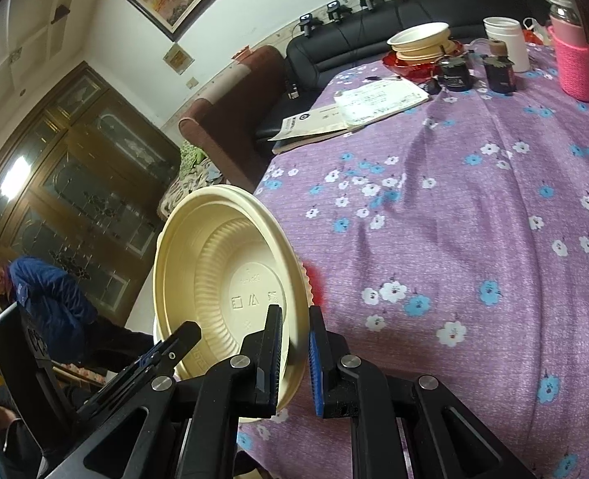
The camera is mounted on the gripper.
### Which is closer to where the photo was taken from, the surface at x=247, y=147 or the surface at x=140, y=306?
surface at x=247, y=147

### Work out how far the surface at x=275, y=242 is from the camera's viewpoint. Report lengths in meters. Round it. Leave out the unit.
0.1

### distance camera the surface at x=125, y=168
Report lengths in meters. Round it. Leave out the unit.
2.6

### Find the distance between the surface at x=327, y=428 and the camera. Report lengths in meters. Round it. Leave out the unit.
0.2

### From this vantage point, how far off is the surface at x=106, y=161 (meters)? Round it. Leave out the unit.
2.4

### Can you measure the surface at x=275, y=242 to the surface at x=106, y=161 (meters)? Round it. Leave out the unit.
3.4

